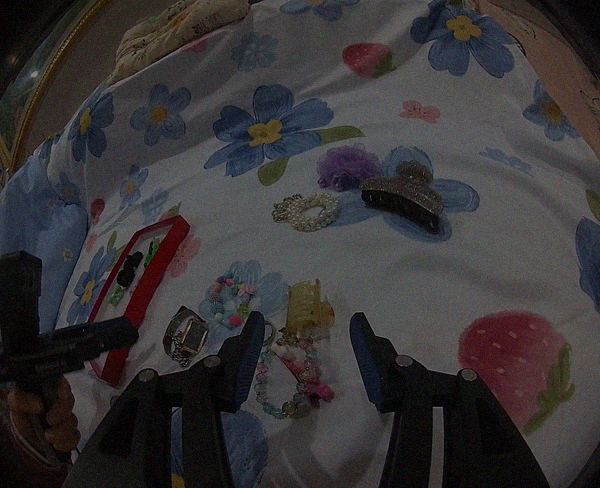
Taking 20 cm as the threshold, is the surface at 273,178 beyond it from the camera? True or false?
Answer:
True
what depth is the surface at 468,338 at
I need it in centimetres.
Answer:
About 12.9 cm
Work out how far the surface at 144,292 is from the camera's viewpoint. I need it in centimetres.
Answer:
About 26.9 cm
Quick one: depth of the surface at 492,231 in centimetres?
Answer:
About 16.8 cm
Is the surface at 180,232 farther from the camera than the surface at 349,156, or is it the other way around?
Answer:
The surface at 180,232
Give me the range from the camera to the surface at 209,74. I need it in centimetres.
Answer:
About 37.6 cm
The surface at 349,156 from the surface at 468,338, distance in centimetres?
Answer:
About 23.6 cm
